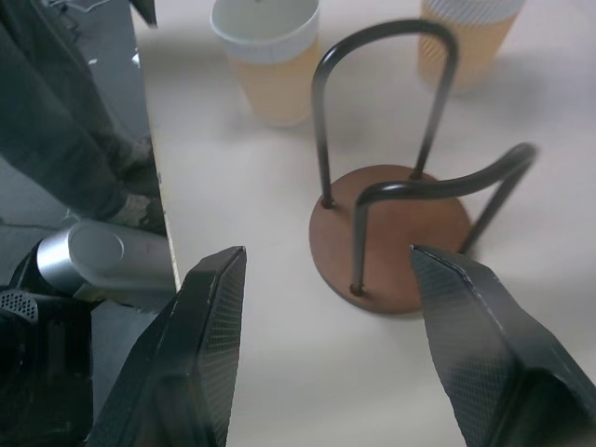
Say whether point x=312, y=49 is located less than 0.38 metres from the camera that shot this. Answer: yes
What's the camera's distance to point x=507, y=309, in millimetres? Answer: 66 millimetres
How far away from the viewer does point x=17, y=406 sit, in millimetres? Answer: 300 millimetres
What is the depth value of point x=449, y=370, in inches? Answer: 3.1 inches
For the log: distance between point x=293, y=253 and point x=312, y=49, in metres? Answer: 0.137 metres
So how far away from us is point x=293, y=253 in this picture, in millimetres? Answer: 248 millimetres
